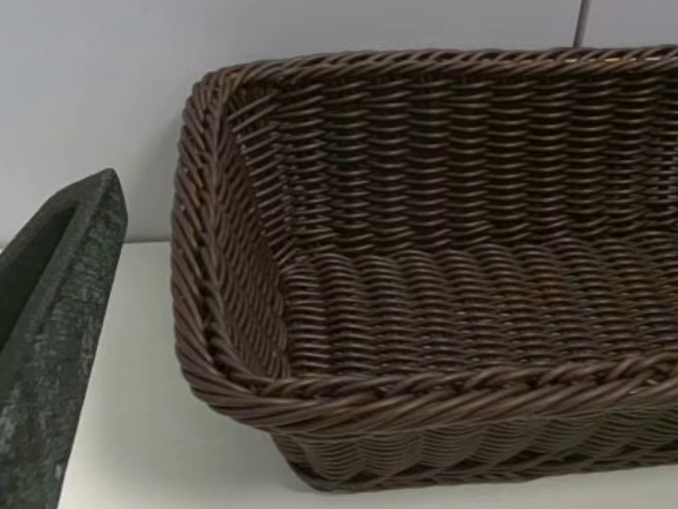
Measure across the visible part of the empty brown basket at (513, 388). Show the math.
Real span ≈ 19.0 cm
Edge pixels: (588, 49), (614, 469)
Span in pixels = √((614 − 588)² + (469 − 49)²) = 421 px
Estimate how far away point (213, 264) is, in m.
0.31
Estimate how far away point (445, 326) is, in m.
0.41
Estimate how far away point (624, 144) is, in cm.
43.5
